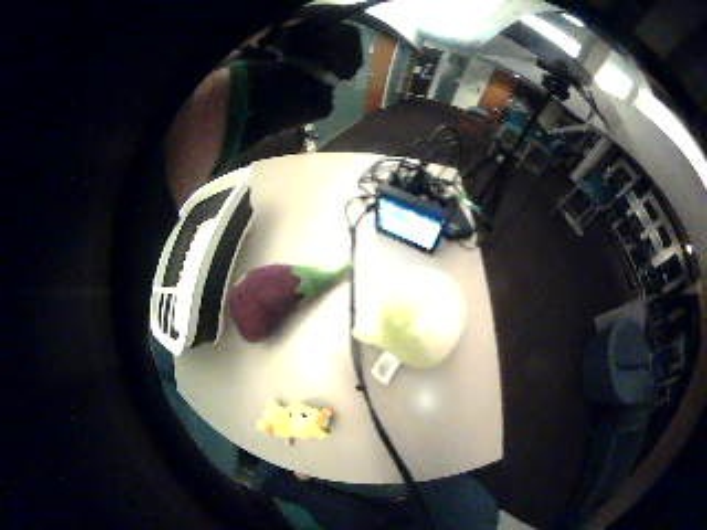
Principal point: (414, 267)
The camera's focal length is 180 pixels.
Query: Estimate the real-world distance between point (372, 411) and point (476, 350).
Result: 199 millimetres.
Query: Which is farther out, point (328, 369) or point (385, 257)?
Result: Point (385, 257).
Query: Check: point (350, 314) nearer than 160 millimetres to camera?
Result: No.
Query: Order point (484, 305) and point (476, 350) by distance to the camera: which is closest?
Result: Point (476, 350).
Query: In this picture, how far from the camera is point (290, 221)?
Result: 322 millimetres.
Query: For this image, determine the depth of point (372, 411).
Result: 202 millimetres.
